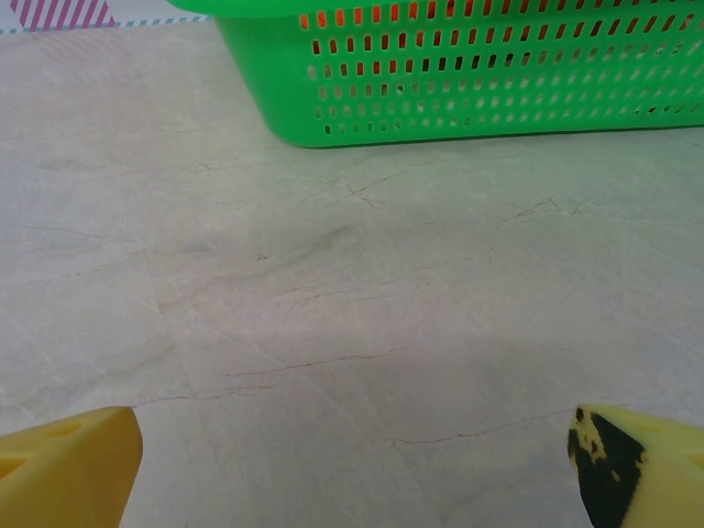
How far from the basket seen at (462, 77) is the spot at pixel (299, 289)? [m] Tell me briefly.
About 0.12 metres apart.
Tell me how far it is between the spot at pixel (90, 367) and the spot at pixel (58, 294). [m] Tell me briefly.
Roughly 0.05 metres.
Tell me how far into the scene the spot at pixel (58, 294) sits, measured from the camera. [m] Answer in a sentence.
The depth is 0.20 metres.
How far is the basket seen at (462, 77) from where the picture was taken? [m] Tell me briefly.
Approximately 0.20 metres.
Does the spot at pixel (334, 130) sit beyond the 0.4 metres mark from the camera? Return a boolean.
false
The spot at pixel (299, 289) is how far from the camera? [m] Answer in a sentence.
I'd estimate 0.19 metres.
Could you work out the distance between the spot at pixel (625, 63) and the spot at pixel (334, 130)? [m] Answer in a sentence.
My estimate is 0.14 metres.
